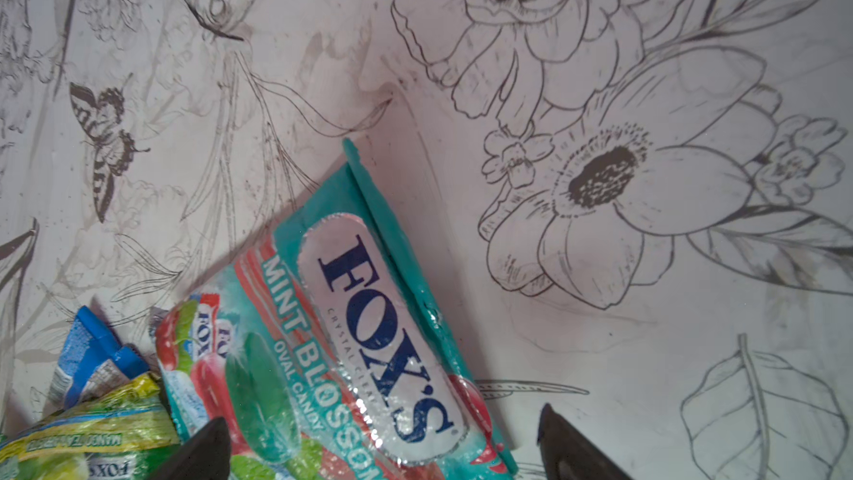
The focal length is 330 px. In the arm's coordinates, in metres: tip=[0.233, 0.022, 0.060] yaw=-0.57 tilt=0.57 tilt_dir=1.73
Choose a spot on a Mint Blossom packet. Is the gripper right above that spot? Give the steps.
Mint Blossom packet: pixel (354, 348)
Going straight down, the gripper lands at: (408, 393)
Offset right in the picture ≈ -0.021 m
Offset up in the picture ≈ 0.014 m
Picture right, in the arm's axes = (cos(yaw), sin(yaw)) = (cos(-0.57), sin(-0.57)) = (0.842, -0.540)
Picture up, in the arm's axes = (-sin(yaw), cos(yaw)) = (0.540, 0.842)
Move = offset right × picture right + offset up × picture up = -0.021 × (0.842, -0.540) + 0.014 × (0.540, 0.842) = (-0.010, 0.023) m
Target = tip + move = (0.233, 0.022) + (-0.010, 0.023) = (0.223, 0.045) m
Length of the move = √((-0.010)² + 0.023²) = 0.025 m
Lined up (within 0.02 m)? 0.025 ≥ 0.02, so no
